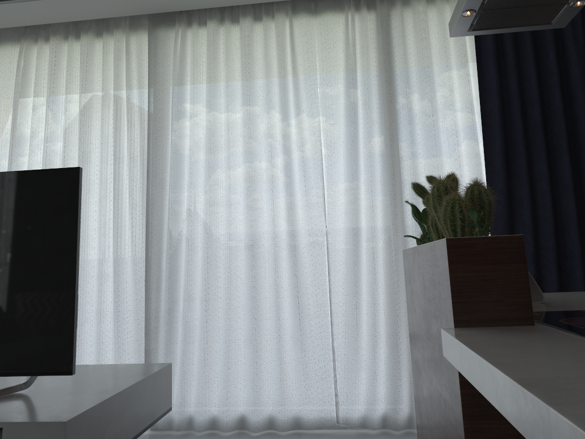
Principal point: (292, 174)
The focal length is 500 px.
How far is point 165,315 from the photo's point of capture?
295 centimetres

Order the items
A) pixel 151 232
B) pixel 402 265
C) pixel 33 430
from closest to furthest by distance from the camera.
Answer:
pixel 33 430, pixel 402 265, pixel 151 232

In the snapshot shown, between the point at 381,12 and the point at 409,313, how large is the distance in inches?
75.1

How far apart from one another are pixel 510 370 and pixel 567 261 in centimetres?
241

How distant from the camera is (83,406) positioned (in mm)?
1595

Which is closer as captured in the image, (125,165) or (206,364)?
(206,364)

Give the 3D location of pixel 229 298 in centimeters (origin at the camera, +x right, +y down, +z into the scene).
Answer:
(-37, 73, 296)

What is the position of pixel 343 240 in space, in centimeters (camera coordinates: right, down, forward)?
(30, 39, 299)

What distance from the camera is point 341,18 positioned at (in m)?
3.21

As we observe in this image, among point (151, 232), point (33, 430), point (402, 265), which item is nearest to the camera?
point (33, 430)

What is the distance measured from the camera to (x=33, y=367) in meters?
1.69

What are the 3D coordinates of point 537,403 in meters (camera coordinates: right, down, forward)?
(0.27, 0.25, 0.55)

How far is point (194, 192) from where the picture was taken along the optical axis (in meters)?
3.11

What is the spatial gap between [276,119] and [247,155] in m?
0.30

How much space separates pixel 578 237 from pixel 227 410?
2.15m

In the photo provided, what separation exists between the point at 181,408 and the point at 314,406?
0.76 metres

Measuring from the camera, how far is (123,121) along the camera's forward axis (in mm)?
3283

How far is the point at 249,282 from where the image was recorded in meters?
2.95

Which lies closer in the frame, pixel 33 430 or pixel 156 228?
pixel 33 430

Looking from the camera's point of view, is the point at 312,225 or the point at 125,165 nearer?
the point at 312,225

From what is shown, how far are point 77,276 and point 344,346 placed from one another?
65.1 inches

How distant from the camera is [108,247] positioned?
3.16 metres

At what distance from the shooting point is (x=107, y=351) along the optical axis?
9.99 ft
